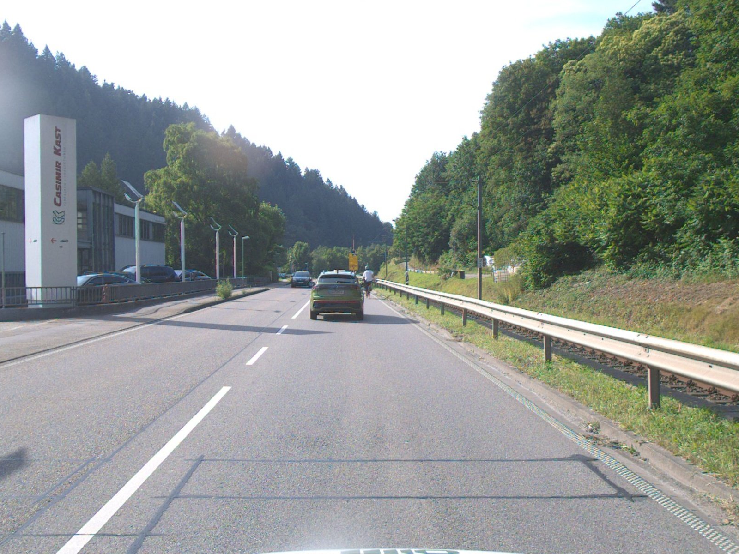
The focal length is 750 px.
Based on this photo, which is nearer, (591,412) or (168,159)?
(591,412)

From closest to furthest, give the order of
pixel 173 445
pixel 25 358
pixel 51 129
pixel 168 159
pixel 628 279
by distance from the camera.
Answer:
pixel 173 445 < pixel 25 358 < pixel 51 129 < pixel 628 279 < pixel 168 159

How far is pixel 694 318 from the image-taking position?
81.1 feet

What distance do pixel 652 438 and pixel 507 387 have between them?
11.1 ft

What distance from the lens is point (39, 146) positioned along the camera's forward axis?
23.5 m

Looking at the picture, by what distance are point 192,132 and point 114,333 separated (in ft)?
200

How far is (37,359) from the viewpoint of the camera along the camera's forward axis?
12.6 m

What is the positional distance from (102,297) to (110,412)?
1742 centimetres

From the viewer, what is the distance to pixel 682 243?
98.6 feet

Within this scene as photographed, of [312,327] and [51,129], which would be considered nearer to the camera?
[312,327]

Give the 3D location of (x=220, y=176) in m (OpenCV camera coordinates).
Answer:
(-15.37, -9.88, 76.43)

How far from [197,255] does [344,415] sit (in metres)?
68.3

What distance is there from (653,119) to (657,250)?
5586 millimetres

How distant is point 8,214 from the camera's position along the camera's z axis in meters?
36.0

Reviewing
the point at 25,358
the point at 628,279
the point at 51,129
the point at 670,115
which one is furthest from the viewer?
the point at 628,279

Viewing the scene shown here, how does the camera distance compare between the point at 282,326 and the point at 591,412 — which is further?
the point at 282,326

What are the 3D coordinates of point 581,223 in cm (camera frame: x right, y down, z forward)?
(1106, -269, 3914)

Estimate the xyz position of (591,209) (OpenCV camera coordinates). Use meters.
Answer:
(11.10, -3.23, 37.44)

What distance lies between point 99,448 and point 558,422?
4455 millimetres

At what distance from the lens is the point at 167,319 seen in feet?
74.6

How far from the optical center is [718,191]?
28.1m

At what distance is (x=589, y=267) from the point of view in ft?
142

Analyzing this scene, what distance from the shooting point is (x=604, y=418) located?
298 inches
